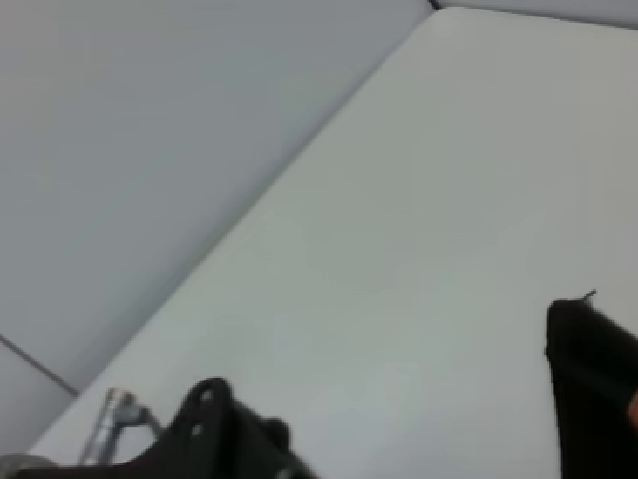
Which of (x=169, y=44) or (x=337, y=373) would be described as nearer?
(x=337, y=373)

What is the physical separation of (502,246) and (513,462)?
144mm

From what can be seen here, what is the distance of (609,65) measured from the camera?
63.7cm

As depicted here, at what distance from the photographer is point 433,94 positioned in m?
0.748

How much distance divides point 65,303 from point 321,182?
0.680 feet

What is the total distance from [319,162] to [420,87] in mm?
92

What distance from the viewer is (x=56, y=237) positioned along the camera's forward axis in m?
0.748

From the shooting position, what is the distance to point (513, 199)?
0.611 metres

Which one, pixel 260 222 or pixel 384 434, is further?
pixel 260 222

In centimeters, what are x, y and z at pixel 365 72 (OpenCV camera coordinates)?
(3.6, -13.0, 82.3)

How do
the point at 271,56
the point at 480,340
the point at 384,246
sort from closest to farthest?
the point at 480,340 → the point at 384,246 → the point at 271,56

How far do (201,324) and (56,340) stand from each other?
0.377ft

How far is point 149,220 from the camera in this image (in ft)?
2.546

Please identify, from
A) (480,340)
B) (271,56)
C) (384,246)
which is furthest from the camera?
(271,56)

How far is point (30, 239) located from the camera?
74.0 centimetres

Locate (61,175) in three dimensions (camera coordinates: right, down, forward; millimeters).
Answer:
(-180, -45, 737)

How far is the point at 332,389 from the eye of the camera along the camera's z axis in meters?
0.604

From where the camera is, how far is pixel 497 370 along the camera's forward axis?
1.739 ft

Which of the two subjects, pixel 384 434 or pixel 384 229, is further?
pixel 384 229

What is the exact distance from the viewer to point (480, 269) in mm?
588

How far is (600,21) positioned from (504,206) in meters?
0.153

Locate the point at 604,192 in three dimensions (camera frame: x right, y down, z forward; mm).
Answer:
(151, -25, 565)

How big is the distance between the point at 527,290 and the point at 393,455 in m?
0.111
